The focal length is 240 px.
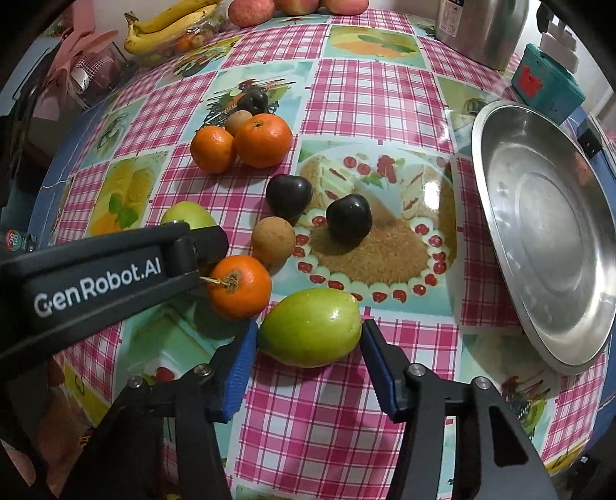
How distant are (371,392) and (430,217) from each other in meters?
0.11

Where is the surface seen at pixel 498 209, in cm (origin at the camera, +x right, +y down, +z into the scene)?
(14.1, -4.1, 12.8)

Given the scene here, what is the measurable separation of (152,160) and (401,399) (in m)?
0.27

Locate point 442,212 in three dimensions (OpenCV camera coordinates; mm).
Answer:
(90, -35, 136)

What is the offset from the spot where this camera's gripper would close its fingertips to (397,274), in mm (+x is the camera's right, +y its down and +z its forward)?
(53, -31, 4)

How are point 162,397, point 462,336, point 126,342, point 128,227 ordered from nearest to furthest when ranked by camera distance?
point 162,397
point 462,336
point 126,342
point 128,227

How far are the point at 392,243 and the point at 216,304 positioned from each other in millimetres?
107

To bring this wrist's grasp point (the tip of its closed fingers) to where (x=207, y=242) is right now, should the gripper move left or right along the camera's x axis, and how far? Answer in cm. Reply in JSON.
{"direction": "left", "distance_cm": 5.1}

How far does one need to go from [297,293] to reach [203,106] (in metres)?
0.22

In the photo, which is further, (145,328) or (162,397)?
(145,328)

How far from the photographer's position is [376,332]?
0.329 ft

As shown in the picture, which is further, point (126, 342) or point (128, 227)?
point (128, 227)

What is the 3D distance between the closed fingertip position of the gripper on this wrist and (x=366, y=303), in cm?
3.6

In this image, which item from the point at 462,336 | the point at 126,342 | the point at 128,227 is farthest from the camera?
the point at 128,227

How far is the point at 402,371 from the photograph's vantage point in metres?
0.07

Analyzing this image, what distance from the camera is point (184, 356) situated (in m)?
0.14

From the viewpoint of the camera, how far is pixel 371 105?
16.0 centimetres

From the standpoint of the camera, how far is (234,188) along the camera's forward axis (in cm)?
16.0

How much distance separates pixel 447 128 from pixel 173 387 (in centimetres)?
24.2

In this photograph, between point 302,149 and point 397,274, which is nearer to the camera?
point 397,274

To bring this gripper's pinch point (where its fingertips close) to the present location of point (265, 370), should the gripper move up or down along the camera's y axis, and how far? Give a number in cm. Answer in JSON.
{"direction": "down", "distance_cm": 2.6}

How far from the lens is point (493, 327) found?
116 mm

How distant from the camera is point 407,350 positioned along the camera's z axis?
0.12m

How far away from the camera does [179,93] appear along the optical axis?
20.5 centimetres

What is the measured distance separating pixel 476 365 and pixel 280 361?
12.1cm

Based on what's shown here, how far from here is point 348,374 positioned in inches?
4.81

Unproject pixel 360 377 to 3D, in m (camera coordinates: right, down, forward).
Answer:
(0.030, 0.064, 0.121)
